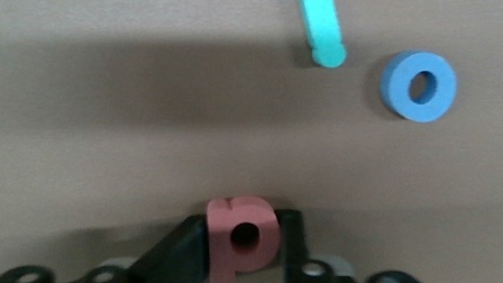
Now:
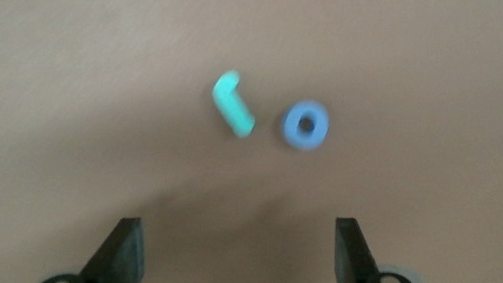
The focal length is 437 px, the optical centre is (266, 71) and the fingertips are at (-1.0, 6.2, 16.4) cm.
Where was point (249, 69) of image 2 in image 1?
out of view
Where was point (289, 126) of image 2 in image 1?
[395, 80]
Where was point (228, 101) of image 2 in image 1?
[320, 7]
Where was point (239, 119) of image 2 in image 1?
[328, 39]
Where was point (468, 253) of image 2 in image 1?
out of view
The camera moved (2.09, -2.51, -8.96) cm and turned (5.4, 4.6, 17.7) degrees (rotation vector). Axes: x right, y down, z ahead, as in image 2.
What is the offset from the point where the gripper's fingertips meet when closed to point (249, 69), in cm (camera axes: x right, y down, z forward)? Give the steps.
In image 1: out of view, so can't triangulate
Depth ≈ 24.3 cm
Right of the camera = (x − centre x) × depth ÷ focal length = (249 − 266) × 24.3 ÷ 437 = -0.9 cm
Down from the camera = (y − centre y) × depth ÷ focal length = (69 − 71) × 24.3 ÷ 437 = -0.1 cm
Offset = (right, down, depth) − fingertips = (-0.9, -0.1, 24.3) − (-1.0, 6.2, 16.4) = (0.1, -6.3, 7.9) cm
Would the fingertips close on that exact spot? no
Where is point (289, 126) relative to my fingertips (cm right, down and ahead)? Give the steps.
In image 1: (395, 80)
Lens distortion: small
Corrected for the turn = (395, 80) rotated by (-5.4, -4.6, -17.7) degrees = (361, 86)
Disparity in x = 361 − 289 = 72 px
Pixels from centre = 361 − 266 = 95 px
Depth = (focal length × move right − pixels from centre × move ahead) ÷ disparity = (437 × 2.09 − 95 × (-8.96)) ÷ 72 = (913.33 − (-851.2)) ÷ 72 = 1764.53 ÷ 72 = 24.5 cm
Right of the camera = (x − centre x) × depth ÷ focal length = (289 − 266) × 24.5 ÷ 437 = 1.3 cm
Down from the camera = (y − centre y) × depth ÷ focal length = (126 − 71) × 24.5 ÷ 437 = 3.1 cm
Offset = (right, down, depth) − fingertips = (1.3, 3.1, 24.5) − (-1.0, 6.2, 16.4) = (2.3, -3.1, 8.1) cm
Would the fingertips close on that exact spot? no
